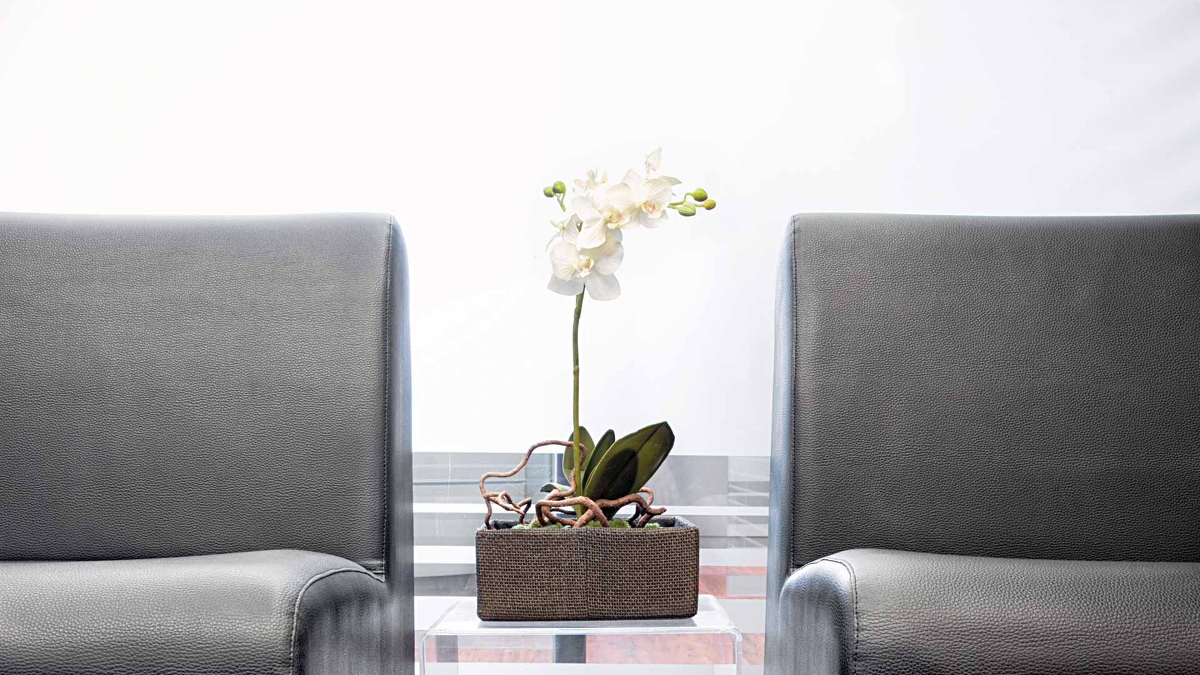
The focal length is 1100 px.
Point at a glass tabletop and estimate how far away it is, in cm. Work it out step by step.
Location: (480, 627)
Edges: (425, 632), (732, 622)
Span in pixels = √((732 - 425)² + (632 - 622)²) = 307 px
Actual span ≈ 34.2 cm
Depth = focal length · actual span / span in pixels = 1100 · 34.2 / 307 = 122.5 cm
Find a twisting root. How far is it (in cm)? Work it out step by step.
Location: (565, 499)
Edges: (479, 489), (664, 508)
Span in pixels = √((664 - 479)² + (508 - 489)²) = 186 px
Actual span ≈ 21.6 cm
Depth = focal length · actual span / span in pixels = 1100 · 21.6 / 186 = 127.7 cm
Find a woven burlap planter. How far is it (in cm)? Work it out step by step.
Location: (588, 572)
Edges: (478, 577), (699, 569)
Span in pixels = √((699 - 478)² + (577 - 569)²) = 221 px
Actual span ≈ 24.8 cm
Depth = focal length · actual span / span in pixels = 1100 · 24.8 / 221 = 123.4 cm
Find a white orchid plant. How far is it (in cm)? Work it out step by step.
Location: (597, 277)
Edges: (600, 522), (607, 177)
Span in pixels = √((607 - 600)² + (522 - 177)²) = 345 px
Actual span ≈ 39.2 cm
Depth = focal length · actual span / span in pixels = 1100 · 39.2 / 345 = 125.0 cm
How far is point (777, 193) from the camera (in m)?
1.616
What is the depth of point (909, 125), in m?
1.605
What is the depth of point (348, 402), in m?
1.294
